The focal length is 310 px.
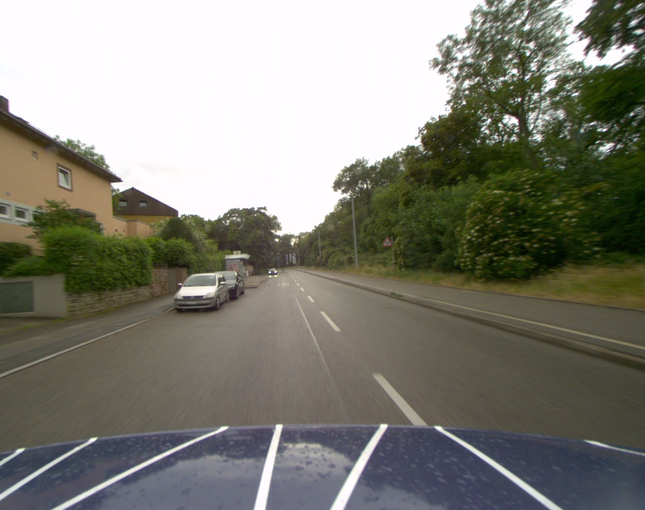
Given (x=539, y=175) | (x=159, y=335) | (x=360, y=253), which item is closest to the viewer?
(x=159, y=335)

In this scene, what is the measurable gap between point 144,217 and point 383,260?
31272mm

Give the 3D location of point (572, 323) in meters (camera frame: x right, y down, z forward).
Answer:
(5.31, 1.52, 7.49)

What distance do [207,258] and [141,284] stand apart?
12.9 meters

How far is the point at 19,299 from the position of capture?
940 cm

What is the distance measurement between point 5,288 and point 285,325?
10114mm

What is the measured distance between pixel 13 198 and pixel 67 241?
653 centimetres

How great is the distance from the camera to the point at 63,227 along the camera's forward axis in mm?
12182

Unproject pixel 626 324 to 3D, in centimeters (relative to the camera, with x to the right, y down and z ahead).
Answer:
(608, 145, 721)

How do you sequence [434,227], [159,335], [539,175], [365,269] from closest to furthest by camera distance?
[159,335], [539,175], [434,227], [365,269]

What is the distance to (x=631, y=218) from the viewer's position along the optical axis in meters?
17.3

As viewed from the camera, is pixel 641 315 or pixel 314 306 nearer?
pixel 641 315

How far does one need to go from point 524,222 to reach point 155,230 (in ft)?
87.8

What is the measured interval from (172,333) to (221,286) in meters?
4.36

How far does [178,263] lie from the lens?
21.1 meters

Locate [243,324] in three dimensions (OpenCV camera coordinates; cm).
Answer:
(-238, 207, 881)

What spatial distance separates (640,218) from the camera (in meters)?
16.3

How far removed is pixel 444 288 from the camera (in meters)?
15.7

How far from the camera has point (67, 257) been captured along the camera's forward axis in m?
9.63

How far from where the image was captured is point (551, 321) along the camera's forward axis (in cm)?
788

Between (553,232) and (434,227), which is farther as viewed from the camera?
(434,227)

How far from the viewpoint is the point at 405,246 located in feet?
82.0

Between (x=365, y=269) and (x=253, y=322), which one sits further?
(x=365, y=269)
